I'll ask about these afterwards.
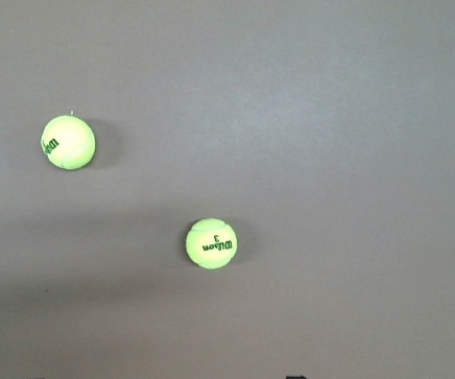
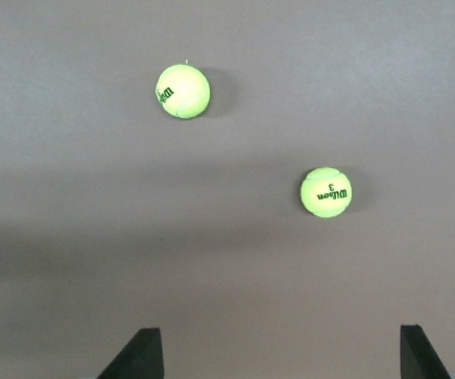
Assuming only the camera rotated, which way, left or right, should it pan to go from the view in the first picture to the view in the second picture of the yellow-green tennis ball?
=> left
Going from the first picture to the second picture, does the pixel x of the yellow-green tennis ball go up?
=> yes
